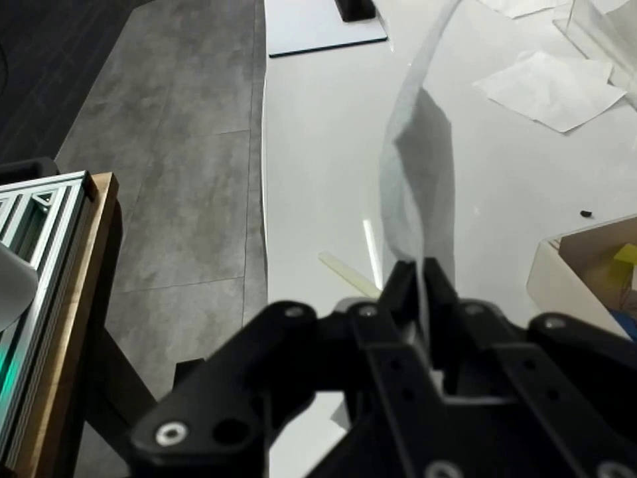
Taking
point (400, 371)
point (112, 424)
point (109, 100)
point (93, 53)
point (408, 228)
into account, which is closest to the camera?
point (400, 371)

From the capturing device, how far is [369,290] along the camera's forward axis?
0.444 meters

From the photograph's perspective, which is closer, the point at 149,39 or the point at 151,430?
the point at 151,430

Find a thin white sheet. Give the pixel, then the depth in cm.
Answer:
(399, 178), 15.9 cm

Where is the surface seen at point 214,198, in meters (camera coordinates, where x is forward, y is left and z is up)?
(1.901, 0.405, 0.159)

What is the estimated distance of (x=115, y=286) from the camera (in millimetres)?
1634

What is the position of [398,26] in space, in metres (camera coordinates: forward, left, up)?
(0.855, -0.140, 0.372)

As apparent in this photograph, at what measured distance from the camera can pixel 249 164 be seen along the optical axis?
2032mm

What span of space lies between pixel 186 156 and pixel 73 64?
1222 millimetres

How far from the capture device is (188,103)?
2.469 meters

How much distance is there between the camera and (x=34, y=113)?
7.821ft

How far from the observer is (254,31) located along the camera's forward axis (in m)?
3.007

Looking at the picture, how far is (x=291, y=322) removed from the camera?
0.119 metres

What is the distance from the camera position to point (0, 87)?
2317 mm

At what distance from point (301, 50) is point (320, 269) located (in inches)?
19.62

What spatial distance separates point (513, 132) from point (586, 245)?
0.240 m

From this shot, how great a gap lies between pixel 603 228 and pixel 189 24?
3327 mm

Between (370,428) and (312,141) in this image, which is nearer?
(370,428)
